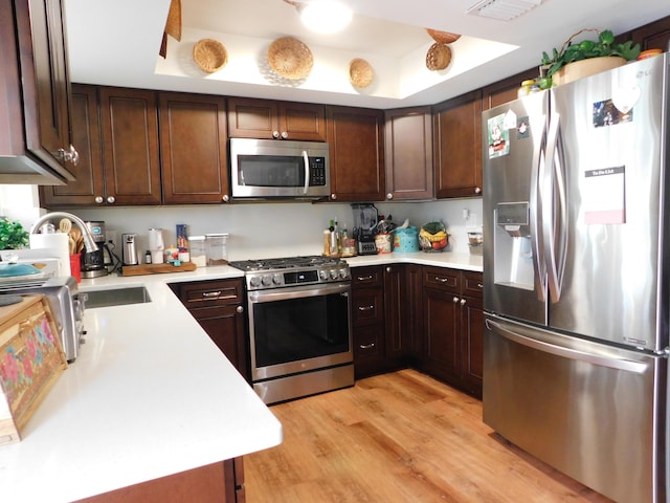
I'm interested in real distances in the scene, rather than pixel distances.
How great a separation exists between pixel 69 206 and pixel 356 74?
213 cm

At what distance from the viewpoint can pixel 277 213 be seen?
11.6 ft

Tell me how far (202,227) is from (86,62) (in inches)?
52.0

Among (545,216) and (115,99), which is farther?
(115,99)

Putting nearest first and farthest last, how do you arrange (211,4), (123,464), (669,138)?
(123,464) < (669,138) < (211,4)

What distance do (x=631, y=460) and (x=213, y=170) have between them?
2754 millimetres

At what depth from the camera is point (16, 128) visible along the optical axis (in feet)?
2.28

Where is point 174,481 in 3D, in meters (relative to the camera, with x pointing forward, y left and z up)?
(0.72, 0.26, -0.38)

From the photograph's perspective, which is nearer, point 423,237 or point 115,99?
point 115,99

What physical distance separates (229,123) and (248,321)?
1371 millimetres

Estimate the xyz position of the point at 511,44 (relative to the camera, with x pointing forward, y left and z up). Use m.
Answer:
(2.24, -0.91, 1.06)

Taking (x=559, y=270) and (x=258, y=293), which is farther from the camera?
(x=258, y=293)

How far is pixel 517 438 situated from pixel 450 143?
205cm

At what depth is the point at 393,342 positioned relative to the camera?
337 cm

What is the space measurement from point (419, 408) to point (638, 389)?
1359mm

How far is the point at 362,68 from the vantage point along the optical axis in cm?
315

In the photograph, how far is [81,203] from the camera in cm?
272

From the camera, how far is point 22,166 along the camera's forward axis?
3.41ft

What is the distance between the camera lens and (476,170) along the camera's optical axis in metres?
3.02

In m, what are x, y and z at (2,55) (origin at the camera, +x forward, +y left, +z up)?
(0.68, 0.52, 0.31)

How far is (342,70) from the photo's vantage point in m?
3.12

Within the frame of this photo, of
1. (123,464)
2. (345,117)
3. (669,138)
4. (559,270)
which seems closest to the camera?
(123,464)

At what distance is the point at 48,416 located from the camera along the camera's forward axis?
0.79 meters
